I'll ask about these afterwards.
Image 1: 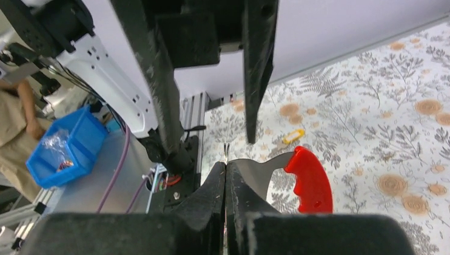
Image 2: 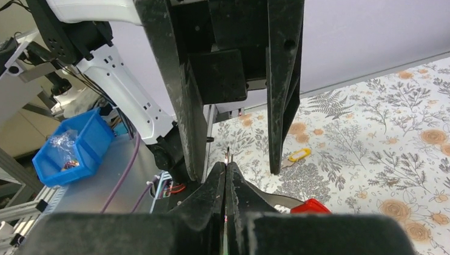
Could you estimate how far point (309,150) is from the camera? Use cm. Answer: approx. 56.0 cm
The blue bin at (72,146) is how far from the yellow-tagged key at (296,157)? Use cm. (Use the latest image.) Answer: approx. 64.9 cm
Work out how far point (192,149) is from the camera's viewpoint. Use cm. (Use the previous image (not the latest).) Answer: approx. 64.5 cm
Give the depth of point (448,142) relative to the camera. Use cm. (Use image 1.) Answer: approx. 40.8 cm
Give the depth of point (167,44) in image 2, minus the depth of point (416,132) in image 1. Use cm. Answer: -27.3 cm
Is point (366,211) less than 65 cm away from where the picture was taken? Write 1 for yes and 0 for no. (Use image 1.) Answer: 1
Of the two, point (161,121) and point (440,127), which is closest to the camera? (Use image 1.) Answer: point (161,121)
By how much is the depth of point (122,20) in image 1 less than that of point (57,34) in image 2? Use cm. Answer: 23.9 cm
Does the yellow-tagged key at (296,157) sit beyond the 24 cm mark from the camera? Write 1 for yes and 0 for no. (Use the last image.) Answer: 1
